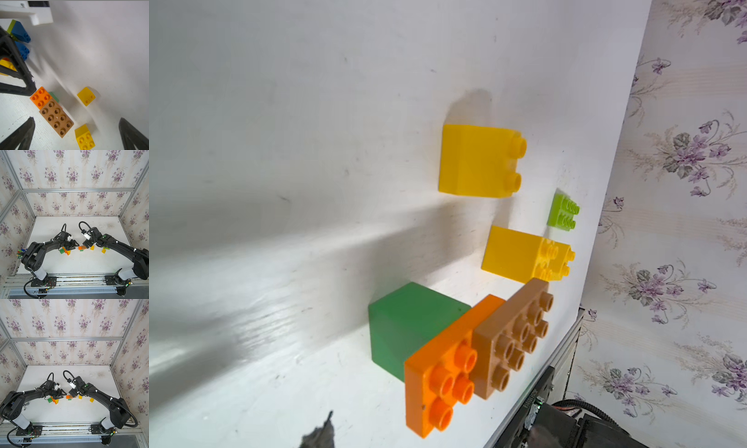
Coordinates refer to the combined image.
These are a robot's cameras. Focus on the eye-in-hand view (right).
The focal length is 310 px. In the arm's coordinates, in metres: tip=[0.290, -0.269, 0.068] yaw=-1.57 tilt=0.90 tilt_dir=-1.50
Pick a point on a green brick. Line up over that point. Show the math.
Green brick: at (412, 322)
Where the gripper would land: (318, 359)
Gap right in the picture ≈ 0.034 m
Gap up in the picture ≈ 0.009 m
Picture right, in the arm's axes = (cos(yaw), sin(yaw)) = (cos(-1.57), sin(-1.57)) = (0.001, -1.000)
Picture up, in the arm's axes = (-sin(yaw), cos(yaw)) = (1.000, 0.001)
Move = gap right × picture right + gap up × picture up = 0.034 × (0.001, -1.000) + 0.009 × (1.000, 0.001) = (0.009, -0.034) m
Target = tip + move = (0.290, -0.269) + (0.009, -0.034) = (0.299, -0.303) m
Distance to move = √(0.009² + (-0.034)²) = 0.035 m
Lined up before moving (within 0.02 m)? 0.035 ≥ 0.02, so no
